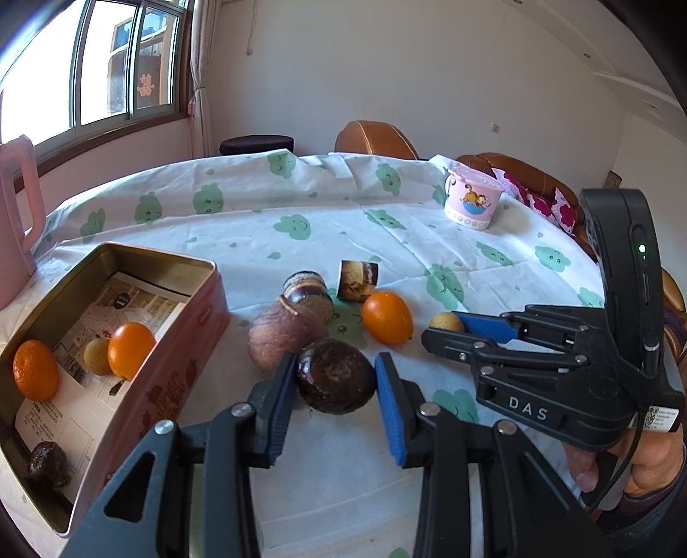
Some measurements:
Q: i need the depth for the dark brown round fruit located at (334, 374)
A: 10.4cm.
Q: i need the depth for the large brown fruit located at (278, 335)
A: 12.9cm.
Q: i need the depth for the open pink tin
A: 11.9cm.
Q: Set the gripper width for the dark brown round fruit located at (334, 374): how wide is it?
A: 3.3cm.
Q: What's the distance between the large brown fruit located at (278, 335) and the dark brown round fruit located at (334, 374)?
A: 4.0cm.
